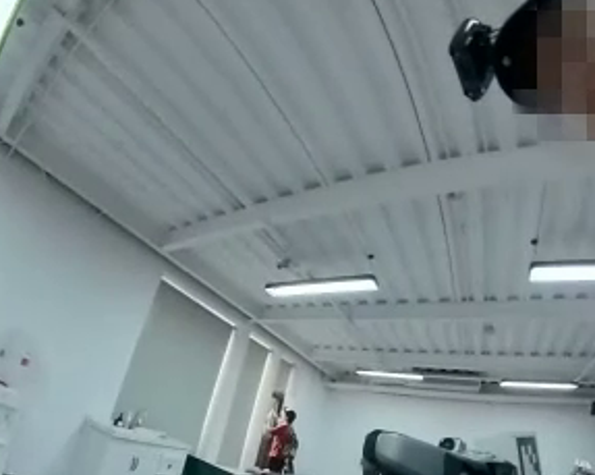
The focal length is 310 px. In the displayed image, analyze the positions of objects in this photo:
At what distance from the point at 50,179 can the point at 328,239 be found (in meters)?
2.762

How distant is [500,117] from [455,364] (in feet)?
13.277

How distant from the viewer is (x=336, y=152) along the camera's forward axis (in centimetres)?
223.1

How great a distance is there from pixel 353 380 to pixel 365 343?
2.418ft

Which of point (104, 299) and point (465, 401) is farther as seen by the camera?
point (465, 401)

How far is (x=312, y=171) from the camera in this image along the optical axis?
2402 mm

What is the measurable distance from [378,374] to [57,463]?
470.0 cm

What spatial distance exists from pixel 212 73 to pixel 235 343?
3639 millimetres

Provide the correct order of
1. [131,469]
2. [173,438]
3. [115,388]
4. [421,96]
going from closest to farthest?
[421,96], [131,469], [115,388], [173,438]

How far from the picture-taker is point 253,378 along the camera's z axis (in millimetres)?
4638

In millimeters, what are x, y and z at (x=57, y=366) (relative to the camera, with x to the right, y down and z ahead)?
(-2205, 1061, 2180)

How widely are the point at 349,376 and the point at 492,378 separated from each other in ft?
7.914

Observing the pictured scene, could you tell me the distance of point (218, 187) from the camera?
273.4cm

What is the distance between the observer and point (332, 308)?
13.541 feet

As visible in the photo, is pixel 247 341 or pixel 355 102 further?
pixel 247 341

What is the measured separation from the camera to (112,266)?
297.8 centimetres

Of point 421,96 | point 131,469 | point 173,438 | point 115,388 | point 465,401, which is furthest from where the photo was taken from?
point 465,401

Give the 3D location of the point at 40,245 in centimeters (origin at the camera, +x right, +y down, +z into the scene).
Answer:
(-232.9, -5.9, 235.8)

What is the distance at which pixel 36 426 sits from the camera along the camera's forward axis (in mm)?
1823

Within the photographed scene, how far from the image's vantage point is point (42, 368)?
6.764ft

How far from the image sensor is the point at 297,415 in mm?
4837

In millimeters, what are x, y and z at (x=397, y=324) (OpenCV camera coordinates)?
(1416, 1163, 4197)
